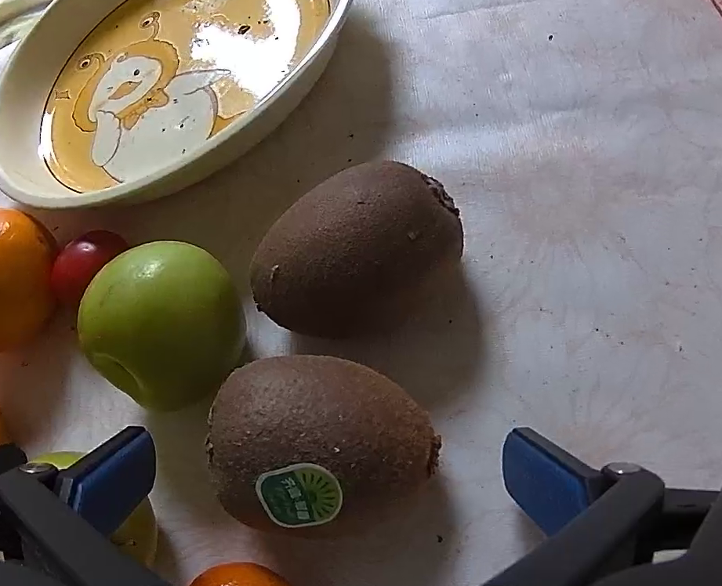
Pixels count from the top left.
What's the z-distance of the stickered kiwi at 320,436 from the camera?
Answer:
13.8cm
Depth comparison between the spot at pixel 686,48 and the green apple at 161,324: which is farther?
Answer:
the spot at pixel 686,48
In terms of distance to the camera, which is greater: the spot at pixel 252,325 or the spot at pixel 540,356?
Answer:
the spot at pixel 252,325
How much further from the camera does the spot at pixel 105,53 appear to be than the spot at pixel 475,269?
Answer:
9.2cm
